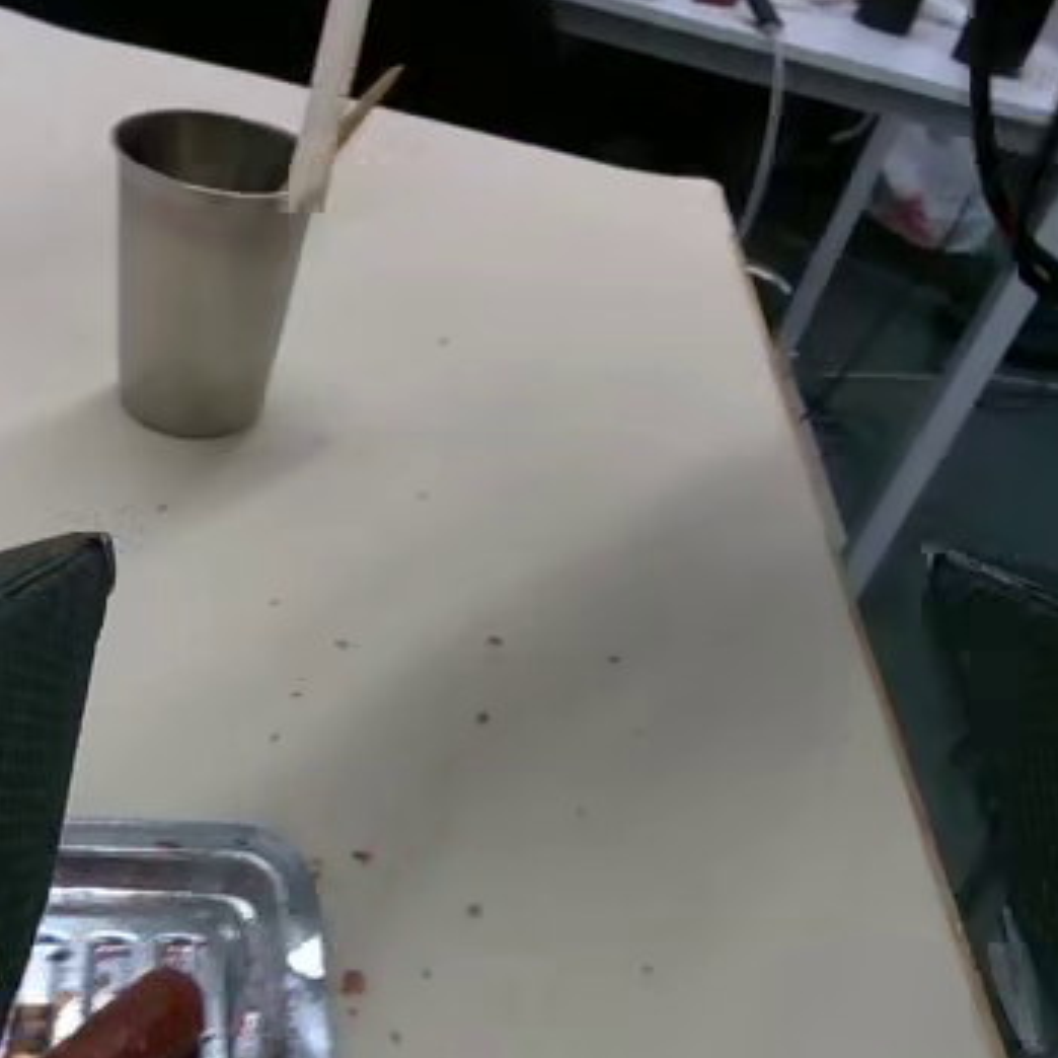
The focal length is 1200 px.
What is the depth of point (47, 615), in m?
0.087
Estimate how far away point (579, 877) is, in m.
0.269
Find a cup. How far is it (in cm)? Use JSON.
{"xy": [208, 232], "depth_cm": 34.5}
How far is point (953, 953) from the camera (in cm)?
27.4
